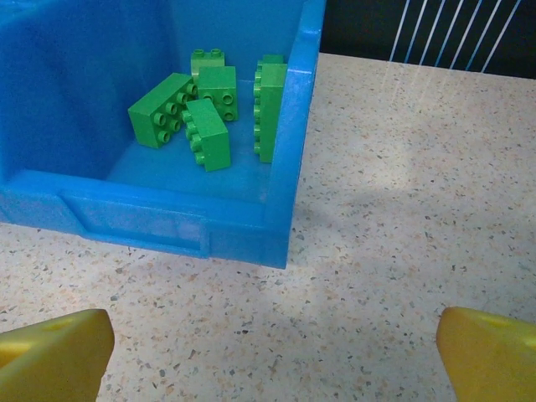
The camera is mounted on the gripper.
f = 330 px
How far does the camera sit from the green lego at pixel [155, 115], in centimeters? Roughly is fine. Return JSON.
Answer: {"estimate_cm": 24}
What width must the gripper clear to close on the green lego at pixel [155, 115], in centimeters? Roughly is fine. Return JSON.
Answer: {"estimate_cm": 4}
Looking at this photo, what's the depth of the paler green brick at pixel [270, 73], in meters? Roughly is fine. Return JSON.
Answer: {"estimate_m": 0.22}
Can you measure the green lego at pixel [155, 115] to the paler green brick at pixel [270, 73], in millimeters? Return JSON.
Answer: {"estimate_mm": 92}
